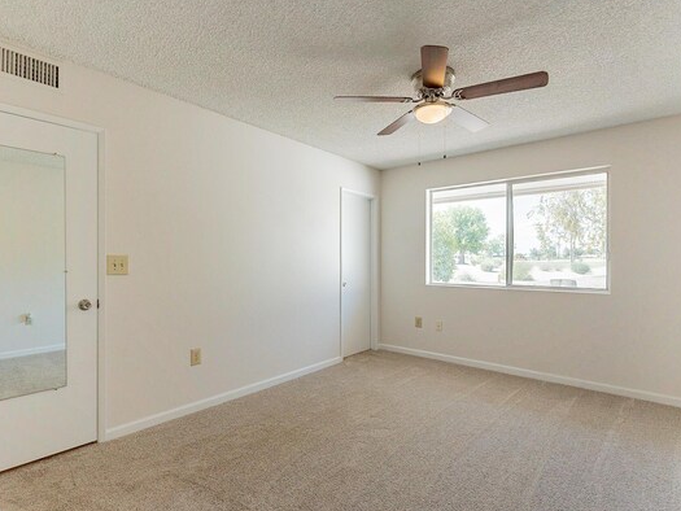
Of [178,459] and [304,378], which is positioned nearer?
[178,459]

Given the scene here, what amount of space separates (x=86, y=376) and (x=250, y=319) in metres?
1.38

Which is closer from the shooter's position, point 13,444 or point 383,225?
point 13,444

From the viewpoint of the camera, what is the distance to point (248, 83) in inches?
116

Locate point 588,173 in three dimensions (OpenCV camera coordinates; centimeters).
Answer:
(229, -76, 408)

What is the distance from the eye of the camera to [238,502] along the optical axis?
2.17m

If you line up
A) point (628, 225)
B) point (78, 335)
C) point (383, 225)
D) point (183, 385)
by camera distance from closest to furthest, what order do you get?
point (78, 335), point (183, 385), point (628, 225), point (383, 225)

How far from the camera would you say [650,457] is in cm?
272

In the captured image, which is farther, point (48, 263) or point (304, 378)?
point (304, 378)

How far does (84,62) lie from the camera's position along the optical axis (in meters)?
2.64

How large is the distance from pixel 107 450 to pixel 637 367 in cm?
417

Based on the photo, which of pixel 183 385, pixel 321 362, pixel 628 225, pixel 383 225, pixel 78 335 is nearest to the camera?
pixel 78 335

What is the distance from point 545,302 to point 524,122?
68.0 inches

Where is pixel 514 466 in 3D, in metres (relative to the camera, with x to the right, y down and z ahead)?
(1.03, 1.25, 2.57)

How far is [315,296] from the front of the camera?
4.49m

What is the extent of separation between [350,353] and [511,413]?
210 centimetres

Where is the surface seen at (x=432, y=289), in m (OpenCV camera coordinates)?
(1.07, 0.40, 5.04)

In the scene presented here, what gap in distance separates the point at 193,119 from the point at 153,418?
7.42 ft

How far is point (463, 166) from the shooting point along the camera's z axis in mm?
4816

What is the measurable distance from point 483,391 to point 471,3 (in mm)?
3071

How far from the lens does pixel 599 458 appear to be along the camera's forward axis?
2686 millimetres

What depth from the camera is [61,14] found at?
2.18 metres

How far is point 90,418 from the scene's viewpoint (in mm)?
2710
